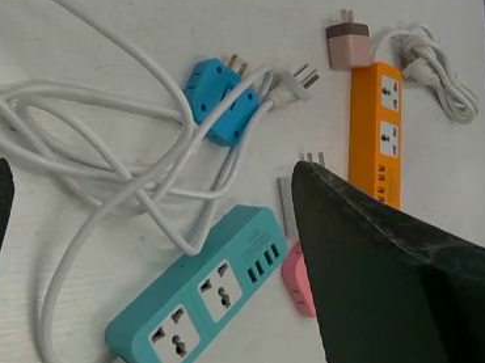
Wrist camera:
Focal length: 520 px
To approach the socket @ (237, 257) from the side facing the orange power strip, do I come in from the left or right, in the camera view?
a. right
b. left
a. right
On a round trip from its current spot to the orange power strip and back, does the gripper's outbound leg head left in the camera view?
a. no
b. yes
a. no
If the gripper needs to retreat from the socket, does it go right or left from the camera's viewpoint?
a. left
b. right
a. left
